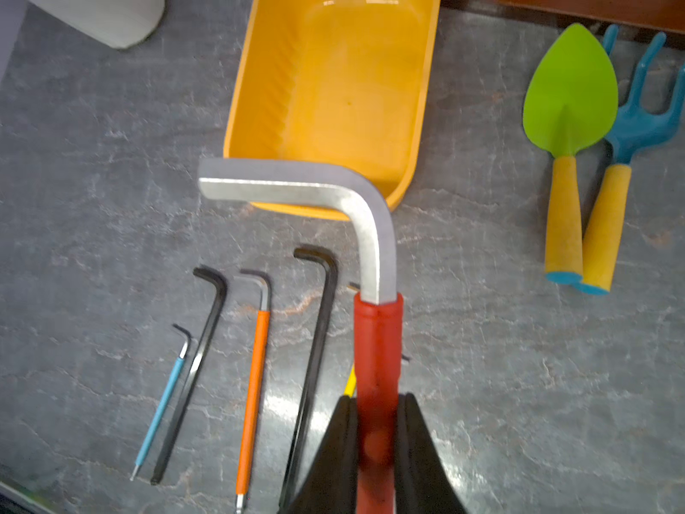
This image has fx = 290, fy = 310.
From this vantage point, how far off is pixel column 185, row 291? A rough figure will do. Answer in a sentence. The distance from the camera to pixel column 185, row 291 comes out to 326 millimetres.
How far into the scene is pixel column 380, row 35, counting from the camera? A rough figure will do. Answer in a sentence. The distance between the lens and pixel column 380, row 35 is 291 millimetres.
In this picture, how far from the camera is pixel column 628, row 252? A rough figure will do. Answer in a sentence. The distance from the camera to pixel column 628, row 252 is 227 millimetres.
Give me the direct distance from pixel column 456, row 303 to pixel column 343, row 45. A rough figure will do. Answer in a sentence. The direct distance between pixel column 456, row 303 and pixel column 343, row 45 works out to 271 millimetres.
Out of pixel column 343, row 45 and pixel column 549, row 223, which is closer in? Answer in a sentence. In this photo, of pixel column 343, row 45 and pixel column 549, row 223, the one closer to the camera is pixel column 549, row 223.
